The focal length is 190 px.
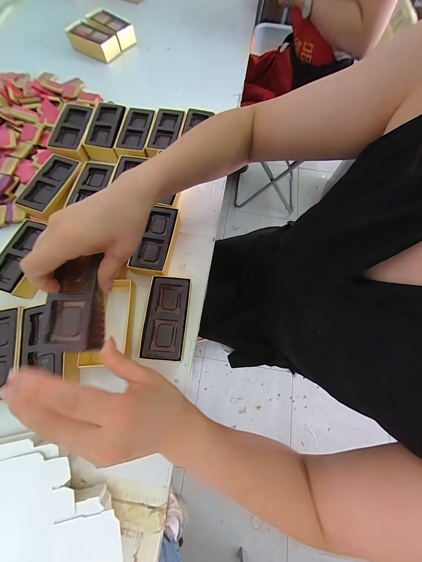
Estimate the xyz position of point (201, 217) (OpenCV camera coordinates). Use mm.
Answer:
(-18, -117, 344)

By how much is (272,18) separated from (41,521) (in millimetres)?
2021

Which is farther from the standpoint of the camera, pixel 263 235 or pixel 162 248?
pixel 263 235

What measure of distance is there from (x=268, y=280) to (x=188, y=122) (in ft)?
1.22

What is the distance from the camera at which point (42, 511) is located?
202 millimetres

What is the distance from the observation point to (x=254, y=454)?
0.21 m

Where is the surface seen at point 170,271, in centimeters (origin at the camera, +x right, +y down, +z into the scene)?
(-6.7, -1.5, 30.5)

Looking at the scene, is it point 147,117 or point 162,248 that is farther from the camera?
point 147,117

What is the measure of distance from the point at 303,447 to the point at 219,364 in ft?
1.69

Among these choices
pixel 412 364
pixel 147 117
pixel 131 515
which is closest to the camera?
pixel 131 515

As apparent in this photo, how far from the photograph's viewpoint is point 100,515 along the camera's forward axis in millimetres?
198

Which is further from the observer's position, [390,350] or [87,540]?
[390,350]

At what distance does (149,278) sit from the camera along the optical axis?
303mm

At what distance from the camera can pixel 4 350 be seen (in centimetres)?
24.3

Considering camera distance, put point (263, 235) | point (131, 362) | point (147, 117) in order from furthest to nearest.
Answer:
point (263, 235)
point (147, 117)
point (131, 362)

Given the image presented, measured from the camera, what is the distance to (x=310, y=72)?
2.197ft

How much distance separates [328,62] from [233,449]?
1057 mm

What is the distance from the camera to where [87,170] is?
33.0cm

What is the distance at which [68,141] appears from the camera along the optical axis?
0.36 m

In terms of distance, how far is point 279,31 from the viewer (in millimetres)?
1178

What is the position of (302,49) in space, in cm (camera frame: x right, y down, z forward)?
(30.6, -77.8, 62.8)

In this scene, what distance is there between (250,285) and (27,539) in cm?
47.0

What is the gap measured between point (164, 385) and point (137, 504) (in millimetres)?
168
